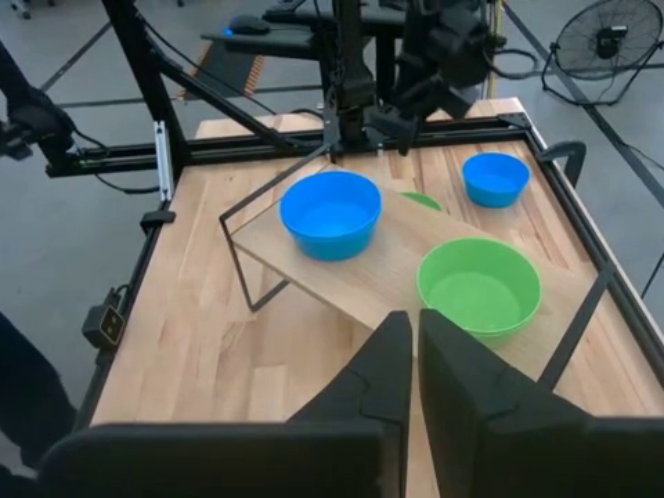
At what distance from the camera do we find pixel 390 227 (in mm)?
570

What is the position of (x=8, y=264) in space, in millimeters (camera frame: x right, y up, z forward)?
(-1397, -70, 2069)

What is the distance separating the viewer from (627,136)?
7.666ft

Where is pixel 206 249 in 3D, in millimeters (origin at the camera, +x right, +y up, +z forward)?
(-212, -1, 788)

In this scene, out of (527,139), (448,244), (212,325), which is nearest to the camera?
(448,244)

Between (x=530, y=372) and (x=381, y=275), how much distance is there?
189 millimetres

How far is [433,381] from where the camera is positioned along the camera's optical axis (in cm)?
8.5

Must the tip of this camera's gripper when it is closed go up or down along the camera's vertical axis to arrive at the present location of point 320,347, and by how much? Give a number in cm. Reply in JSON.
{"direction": "down", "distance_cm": 11.7}

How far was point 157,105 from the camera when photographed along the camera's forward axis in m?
0.871

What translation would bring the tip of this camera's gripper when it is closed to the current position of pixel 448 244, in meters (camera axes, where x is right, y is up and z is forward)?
(0.102, 0.024, 0.354)

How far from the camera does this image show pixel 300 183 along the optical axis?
563 mm

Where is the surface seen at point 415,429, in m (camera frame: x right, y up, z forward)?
(0.100, -0.216, 0.528)

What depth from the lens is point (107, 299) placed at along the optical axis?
673mm

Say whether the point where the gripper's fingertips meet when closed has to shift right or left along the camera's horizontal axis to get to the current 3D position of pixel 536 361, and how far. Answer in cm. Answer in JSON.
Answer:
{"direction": "right", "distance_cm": 17.6}

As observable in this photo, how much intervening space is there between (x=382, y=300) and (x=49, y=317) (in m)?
1.774

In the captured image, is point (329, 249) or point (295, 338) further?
point (295, 338)

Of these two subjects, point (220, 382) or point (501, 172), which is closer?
point (220, 382)

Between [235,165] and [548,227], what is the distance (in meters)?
0.628

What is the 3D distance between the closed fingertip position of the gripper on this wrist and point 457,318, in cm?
34.9

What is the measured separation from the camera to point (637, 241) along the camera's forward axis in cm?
179.3

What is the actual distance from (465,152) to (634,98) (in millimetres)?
2444

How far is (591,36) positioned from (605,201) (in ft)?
3.753

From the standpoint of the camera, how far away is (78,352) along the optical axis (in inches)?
66.59

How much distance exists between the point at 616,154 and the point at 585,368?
2.163 meters

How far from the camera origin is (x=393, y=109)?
596mm

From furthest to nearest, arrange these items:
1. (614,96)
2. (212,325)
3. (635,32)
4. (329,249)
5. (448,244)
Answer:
(614,96) > (635,32) > (212,325) > (329,249) > (448,244)

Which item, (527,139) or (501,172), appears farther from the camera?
(527,139)
